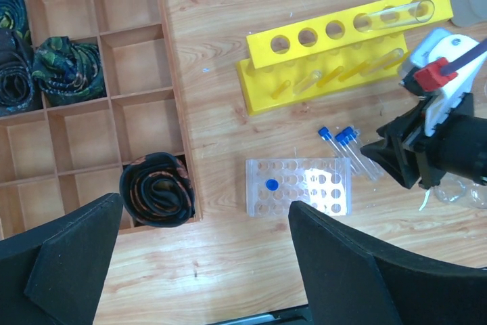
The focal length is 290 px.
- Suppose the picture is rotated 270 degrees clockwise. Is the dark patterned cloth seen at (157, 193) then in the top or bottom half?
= bottom
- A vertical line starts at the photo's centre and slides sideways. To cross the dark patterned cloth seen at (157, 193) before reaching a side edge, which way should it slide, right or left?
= left
